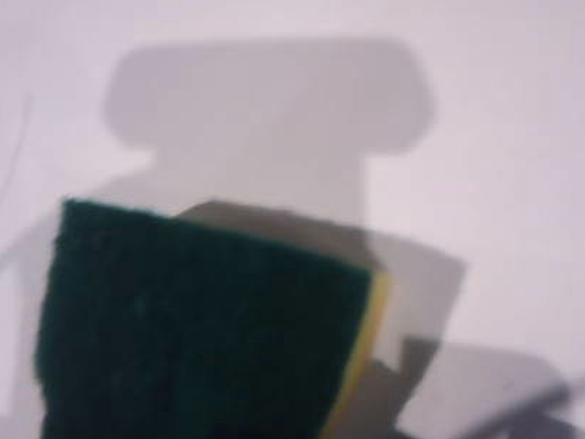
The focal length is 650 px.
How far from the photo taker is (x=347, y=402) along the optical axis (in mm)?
136

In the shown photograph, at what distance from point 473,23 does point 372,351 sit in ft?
0.243

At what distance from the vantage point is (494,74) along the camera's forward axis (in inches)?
5.42

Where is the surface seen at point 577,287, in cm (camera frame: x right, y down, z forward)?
(5.4, 1.3, 12.4)

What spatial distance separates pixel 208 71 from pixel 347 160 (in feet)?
0.157

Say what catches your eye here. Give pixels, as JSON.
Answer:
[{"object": "sponge", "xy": [196, 374]}]

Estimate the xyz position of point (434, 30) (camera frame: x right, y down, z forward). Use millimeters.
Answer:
(32, -42, 145)

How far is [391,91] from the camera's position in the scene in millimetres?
146

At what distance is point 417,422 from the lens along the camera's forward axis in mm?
130

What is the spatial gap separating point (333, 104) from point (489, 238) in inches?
1.87

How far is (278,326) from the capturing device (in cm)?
13.2

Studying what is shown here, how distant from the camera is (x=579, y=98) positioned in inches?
5.12

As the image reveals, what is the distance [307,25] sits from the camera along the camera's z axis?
16.0 centimetres

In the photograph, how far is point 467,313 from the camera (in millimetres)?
130

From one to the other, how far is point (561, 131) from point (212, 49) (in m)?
0.089
